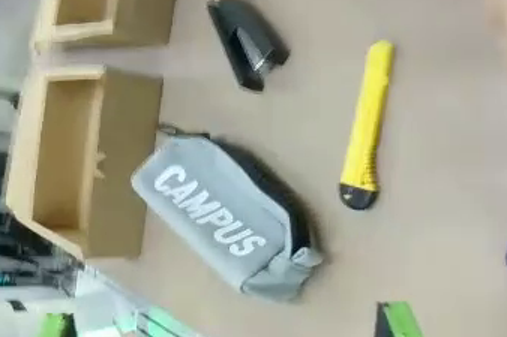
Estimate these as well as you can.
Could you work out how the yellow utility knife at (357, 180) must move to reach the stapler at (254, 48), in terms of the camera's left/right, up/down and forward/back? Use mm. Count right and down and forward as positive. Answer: (-79, -135, 89)
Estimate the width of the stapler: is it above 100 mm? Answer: nope
